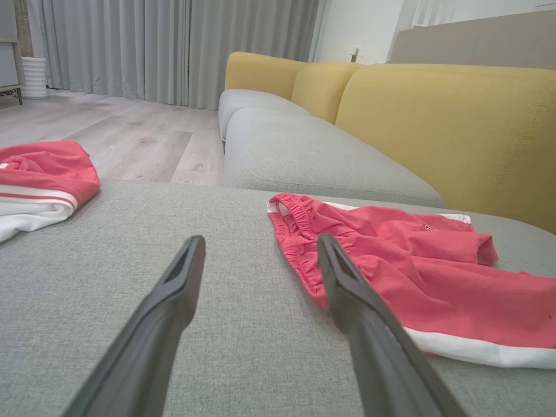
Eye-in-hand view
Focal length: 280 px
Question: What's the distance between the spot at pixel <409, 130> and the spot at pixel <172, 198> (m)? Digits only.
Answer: 0.928

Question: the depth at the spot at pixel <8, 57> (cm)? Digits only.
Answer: 200.1

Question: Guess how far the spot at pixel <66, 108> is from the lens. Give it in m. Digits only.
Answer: 2.340

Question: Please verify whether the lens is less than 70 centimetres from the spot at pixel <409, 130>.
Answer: no

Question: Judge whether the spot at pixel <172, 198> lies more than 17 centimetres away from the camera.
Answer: yes

